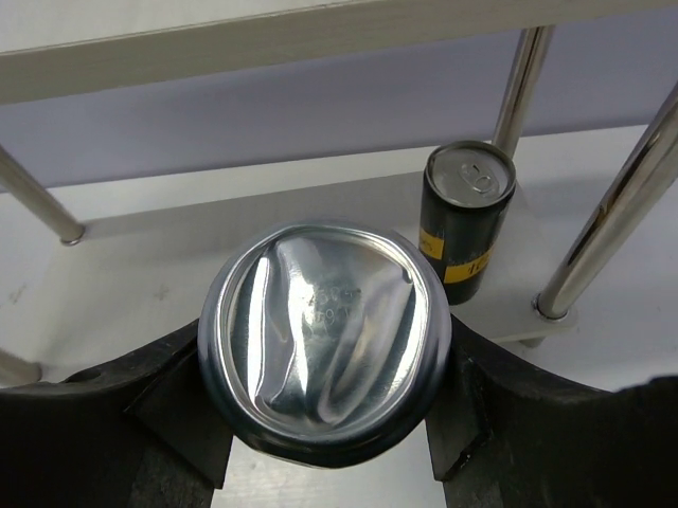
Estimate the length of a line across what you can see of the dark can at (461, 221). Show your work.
Physical size ≈ 5.5 cm
Endpoints: (422, 207), (497, 234)
Apparent size = √((497 - 422)² + (234 - 207)²) = 80 px
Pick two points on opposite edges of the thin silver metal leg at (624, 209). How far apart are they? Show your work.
Physical size ≈ 2.4 cm
Endpoints: (604, 196), (640, 219)
Apparent size = √((640 - 604)² + (219 - 196)²) = 43 px
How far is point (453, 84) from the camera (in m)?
0.491
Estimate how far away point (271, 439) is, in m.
0.089
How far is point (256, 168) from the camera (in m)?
0.573
